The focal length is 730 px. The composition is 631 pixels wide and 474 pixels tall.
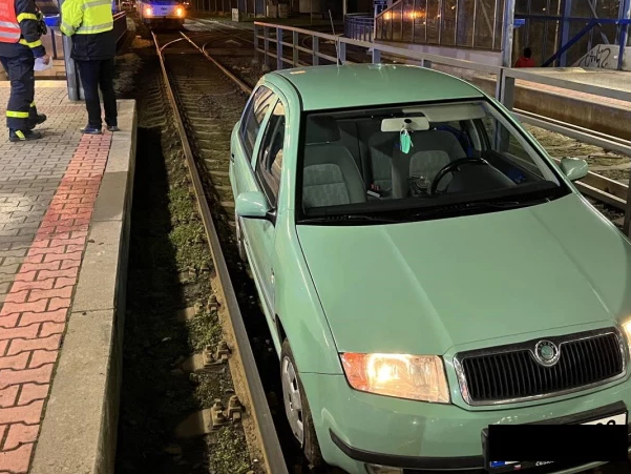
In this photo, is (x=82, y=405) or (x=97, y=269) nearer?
(x=82, y=405)

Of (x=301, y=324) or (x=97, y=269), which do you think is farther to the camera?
(x=97, y=269)

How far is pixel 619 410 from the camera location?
8.58ft

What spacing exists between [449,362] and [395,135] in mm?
1748

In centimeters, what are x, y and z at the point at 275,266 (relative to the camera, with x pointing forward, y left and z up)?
(352, 19, -14)

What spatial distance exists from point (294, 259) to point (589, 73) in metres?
14.0

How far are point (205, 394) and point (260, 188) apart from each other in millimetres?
1191

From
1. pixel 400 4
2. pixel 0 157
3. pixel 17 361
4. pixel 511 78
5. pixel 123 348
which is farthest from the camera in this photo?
pixel 400 4

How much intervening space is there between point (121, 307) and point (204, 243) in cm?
160

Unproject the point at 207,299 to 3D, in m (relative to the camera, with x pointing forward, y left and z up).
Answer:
(5.18, 0.75, -0.43)

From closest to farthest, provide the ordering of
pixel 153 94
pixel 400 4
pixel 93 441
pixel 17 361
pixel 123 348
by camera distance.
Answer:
pixel 93 441 < pixel 17 361 < pixel 123 348 < pixel 153 94 < pixel 400 4

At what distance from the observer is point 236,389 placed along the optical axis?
13.1ft

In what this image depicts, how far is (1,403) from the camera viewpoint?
3.41m

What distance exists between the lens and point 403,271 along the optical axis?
3.04m

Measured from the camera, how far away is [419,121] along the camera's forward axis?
403 cm

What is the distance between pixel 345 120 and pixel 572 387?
2068 millimetres

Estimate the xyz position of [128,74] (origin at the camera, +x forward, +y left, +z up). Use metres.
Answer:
(19.97, 4.95, 4.33)

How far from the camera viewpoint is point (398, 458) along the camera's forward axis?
261 cm

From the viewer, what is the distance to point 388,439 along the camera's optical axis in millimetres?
2598

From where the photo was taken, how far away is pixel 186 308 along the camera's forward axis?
5081mm

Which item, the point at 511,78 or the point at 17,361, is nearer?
the point at 17,361

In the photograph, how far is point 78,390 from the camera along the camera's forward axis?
3.46 m

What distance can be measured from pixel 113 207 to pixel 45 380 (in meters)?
2.88
